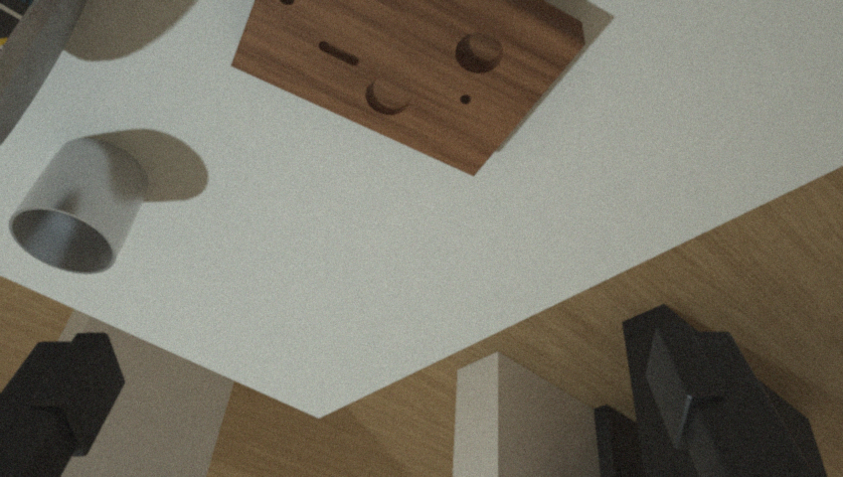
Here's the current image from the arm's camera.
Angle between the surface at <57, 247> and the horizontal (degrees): 90°
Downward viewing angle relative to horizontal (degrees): 41°
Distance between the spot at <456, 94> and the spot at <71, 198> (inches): 7 in
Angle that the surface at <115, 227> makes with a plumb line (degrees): 0°
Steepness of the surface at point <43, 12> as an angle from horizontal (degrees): 76°
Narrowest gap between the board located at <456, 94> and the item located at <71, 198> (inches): 4 in
